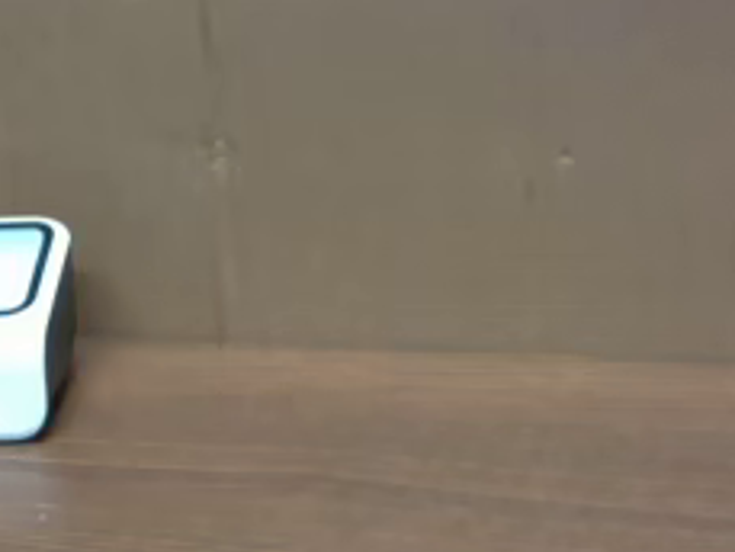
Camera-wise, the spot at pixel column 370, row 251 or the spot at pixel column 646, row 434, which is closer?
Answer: the spot at pixel column 646, row 434
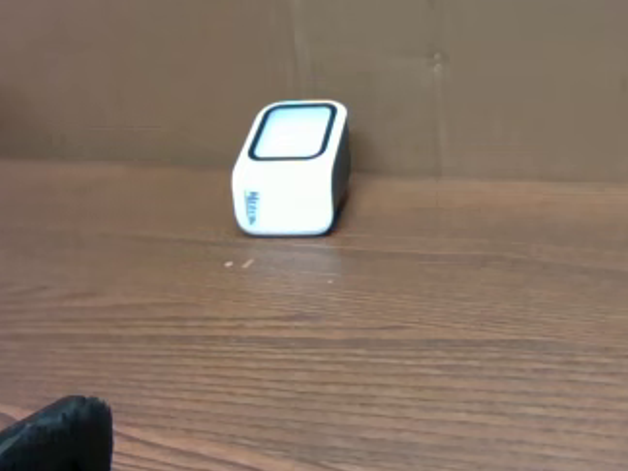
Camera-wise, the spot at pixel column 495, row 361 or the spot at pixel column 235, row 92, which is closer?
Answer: the spot at pixel column 495, row 361
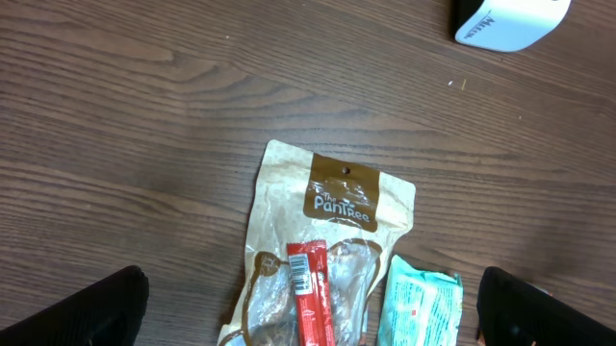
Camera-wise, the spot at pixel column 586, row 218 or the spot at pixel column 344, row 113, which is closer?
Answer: the spot at pixel column 344, row 113
